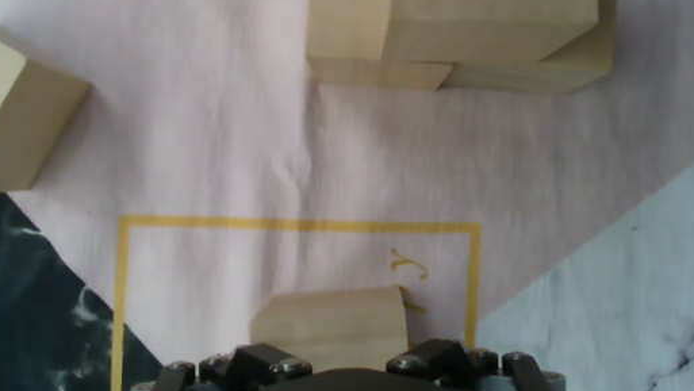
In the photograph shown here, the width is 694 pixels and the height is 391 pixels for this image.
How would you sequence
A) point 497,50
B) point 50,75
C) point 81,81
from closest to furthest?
1. point 497,50
2. point 50,75
3. point 81,81

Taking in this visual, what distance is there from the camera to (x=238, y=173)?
0.292 metres

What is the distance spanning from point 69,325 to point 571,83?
253 millimetres

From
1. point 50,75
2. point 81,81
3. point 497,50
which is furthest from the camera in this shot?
point 81,81

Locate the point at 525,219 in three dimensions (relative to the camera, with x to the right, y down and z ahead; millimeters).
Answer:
(85, 11, 288)

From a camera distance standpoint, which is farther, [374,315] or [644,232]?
[644,232]

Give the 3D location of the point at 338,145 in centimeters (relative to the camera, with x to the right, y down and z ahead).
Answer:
(-0.4, -2.4, 29.0)

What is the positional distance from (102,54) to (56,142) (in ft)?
0.155

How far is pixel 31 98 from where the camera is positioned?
0.832 feet

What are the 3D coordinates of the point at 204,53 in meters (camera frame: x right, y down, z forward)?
(-0.068, -0.068, 0.292)

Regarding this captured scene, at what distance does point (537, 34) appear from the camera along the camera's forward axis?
0.598 ft

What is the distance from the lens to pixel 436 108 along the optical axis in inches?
11.37

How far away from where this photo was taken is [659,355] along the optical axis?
0.942 feet

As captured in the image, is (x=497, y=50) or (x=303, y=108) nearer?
(x=497, y=50)

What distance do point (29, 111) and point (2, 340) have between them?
11.5 centimetres

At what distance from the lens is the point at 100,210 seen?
0.966 feet

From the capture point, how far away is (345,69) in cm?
25.3

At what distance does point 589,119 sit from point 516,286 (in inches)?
3.39

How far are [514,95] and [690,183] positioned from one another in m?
0.092

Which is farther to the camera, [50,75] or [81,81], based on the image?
[81,81]

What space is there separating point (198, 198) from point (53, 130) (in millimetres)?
71

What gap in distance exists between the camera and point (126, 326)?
295 mm

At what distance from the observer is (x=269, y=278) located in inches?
11.49
